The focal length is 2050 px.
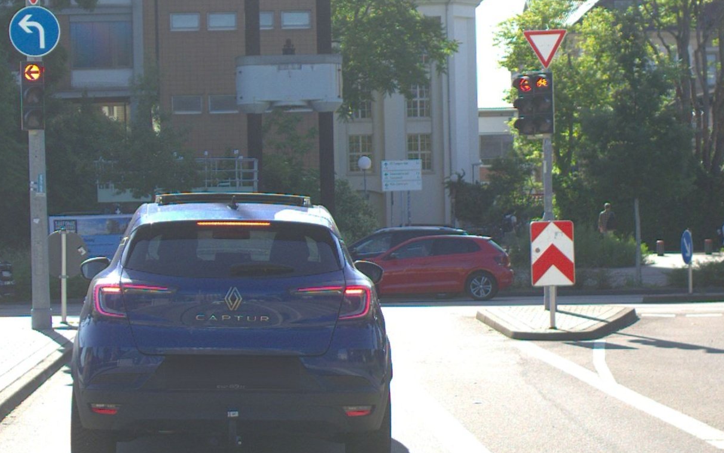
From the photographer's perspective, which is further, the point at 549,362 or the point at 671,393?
the point at 549,362

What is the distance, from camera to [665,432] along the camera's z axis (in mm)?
14355

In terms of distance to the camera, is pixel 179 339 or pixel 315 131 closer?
pixel 179 339

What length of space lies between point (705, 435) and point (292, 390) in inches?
182

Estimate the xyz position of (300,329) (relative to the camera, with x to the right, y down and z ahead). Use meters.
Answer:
(-0.33, 0.54, 10.85)

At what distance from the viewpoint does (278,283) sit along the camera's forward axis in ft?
35.8

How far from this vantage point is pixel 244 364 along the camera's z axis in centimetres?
1081

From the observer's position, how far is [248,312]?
10729 mm

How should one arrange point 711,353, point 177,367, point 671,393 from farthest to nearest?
1. point 711,353
2. point 671,393
3. point 177,367

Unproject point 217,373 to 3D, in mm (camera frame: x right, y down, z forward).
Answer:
(-761, 768, 10798)

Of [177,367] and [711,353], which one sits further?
[711,353]

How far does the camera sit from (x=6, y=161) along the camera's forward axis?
207 ft

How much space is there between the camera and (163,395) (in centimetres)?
1073

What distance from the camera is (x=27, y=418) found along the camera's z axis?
14.7 metres

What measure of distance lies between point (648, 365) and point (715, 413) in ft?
14.8

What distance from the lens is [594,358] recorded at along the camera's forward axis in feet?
69.4

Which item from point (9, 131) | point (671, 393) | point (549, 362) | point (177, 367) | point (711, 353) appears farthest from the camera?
point (9, 131)

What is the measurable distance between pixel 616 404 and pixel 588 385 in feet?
5.99

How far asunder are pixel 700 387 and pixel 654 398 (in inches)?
48.8

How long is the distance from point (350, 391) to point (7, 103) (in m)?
53.1

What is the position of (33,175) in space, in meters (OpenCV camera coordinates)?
(-10.22, -1.59, 63.38)

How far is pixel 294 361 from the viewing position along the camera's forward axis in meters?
10.8

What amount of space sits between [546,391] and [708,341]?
6.66 metres
